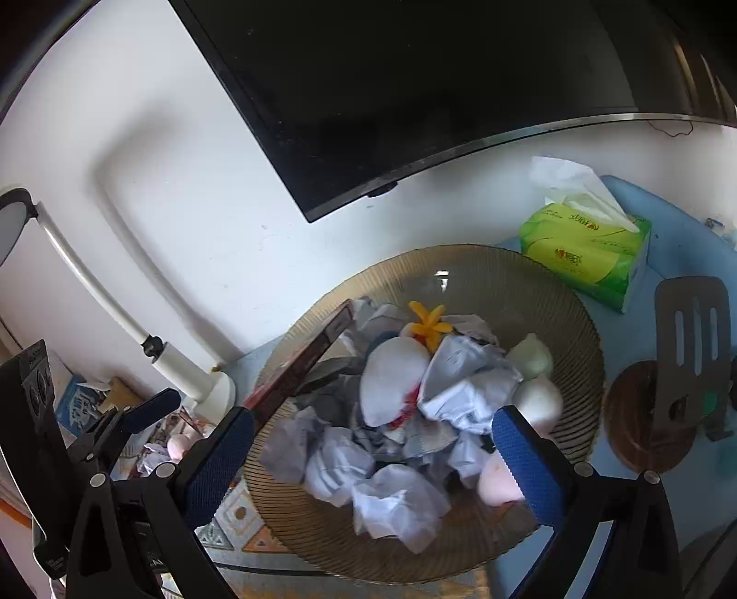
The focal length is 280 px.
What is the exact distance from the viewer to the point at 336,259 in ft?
1.18

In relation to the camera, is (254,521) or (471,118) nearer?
(471,118)

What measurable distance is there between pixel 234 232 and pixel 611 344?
0.44m

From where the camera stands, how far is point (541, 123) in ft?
0.54

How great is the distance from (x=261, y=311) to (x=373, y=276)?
7.73 inches

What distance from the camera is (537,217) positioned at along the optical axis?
275mm

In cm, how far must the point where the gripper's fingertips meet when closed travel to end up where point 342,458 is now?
6.9

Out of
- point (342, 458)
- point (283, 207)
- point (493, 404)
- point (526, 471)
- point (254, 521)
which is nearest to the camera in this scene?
point (526, 471)

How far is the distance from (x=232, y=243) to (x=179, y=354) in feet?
0.61

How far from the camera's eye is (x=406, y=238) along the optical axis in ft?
1.12

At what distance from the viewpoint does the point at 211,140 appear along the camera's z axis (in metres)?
0.24

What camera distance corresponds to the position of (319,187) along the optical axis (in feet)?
0.67

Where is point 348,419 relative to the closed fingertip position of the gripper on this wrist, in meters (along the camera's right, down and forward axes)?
(-0.018, 0.035, 0.066)

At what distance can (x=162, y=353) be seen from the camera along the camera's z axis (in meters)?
0.33

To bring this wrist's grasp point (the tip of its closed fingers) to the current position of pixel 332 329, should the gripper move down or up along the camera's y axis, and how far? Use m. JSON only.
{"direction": "up", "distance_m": 0.029}

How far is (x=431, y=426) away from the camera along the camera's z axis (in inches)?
6.15

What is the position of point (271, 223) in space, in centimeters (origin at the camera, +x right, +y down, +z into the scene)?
(-12.2, -11.8, 32.0)

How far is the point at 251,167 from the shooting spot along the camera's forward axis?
270 millimetres

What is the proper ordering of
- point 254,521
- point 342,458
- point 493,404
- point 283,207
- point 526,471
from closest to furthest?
point 526,471
point 493,404
point 342,458
point 254,521
point 283,207

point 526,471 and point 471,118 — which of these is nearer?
point 526,471

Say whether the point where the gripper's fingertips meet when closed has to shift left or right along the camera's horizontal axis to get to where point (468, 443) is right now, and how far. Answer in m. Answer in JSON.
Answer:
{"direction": "right", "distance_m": 0.055}

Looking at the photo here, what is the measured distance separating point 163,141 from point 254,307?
0.28m

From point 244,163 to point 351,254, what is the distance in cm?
17.6

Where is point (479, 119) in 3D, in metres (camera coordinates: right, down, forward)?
(0.084, -0.157, 0.169)

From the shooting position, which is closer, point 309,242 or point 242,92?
point 242,92

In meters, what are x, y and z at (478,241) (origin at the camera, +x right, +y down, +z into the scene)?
(0.140, -0.103, 0.344)

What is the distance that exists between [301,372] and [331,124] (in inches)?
7.12
